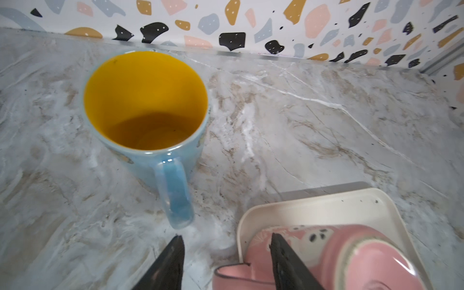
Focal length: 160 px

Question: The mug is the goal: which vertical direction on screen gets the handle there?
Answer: Up

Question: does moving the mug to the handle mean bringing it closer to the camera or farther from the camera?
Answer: Closer

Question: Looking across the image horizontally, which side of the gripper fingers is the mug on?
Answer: Left

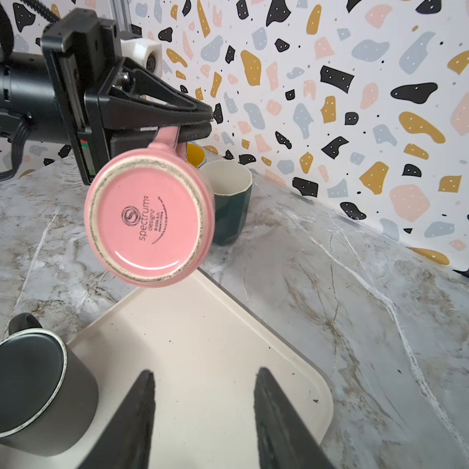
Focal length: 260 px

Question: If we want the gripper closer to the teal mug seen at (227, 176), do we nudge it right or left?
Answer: Right

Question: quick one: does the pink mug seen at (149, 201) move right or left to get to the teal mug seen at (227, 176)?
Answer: Right

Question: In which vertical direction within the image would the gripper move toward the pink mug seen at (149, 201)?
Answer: Up

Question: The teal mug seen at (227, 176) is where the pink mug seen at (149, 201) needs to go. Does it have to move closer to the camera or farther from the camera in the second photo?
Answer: Farther

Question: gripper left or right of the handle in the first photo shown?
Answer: Right

